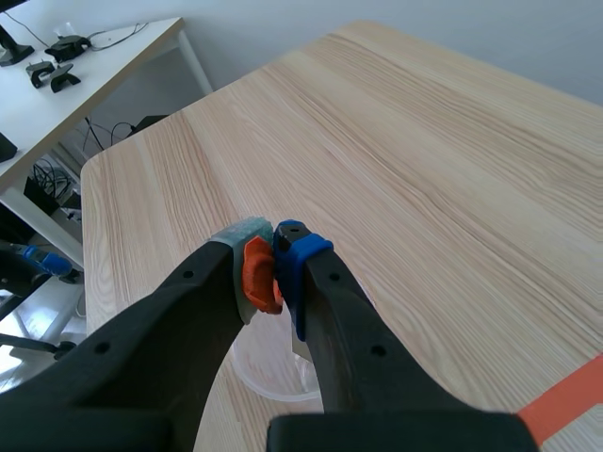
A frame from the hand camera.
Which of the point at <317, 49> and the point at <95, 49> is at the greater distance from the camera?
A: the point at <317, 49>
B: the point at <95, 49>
B: the point at <95, 49>
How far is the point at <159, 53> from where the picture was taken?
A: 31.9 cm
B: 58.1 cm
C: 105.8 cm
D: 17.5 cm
C: 105.8 cm
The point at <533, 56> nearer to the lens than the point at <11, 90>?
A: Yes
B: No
A: Yes
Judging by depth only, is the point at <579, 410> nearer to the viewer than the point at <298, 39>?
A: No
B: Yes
B: Yes
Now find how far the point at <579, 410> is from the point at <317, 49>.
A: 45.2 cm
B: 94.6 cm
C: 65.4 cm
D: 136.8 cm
C: 65.4 cm
